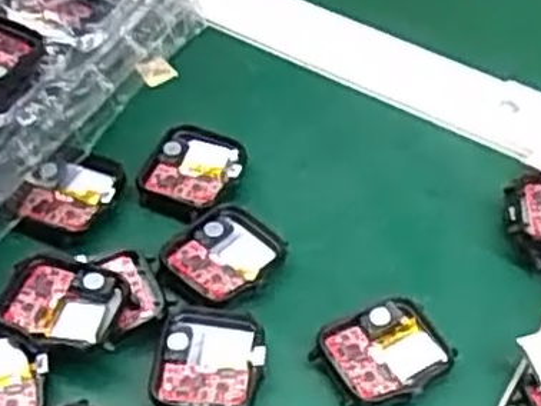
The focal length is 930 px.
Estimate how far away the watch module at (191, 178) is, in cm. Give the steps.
Edge pixels: (210, 131), (168, 215)
Physical size ≈ 4.0 cm
Apparent size = √((210 − 168)² + (215 − 131)²) = 94 px
Distance = focal length × physical size / apparent size = 930 × 4.0 / 94 = 39.6 cm
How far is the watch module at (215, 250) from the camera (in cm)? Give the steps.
Edge pixels: (253, 215), (184, 299)
Physical size ≈ 4.3 cm
Apparent size = √((253 − 184)² + (299 − 215)²) = 109 px
Distance = focal length × physical size / apparent size = 930 × 4.3 / 109 = 36.7 cm
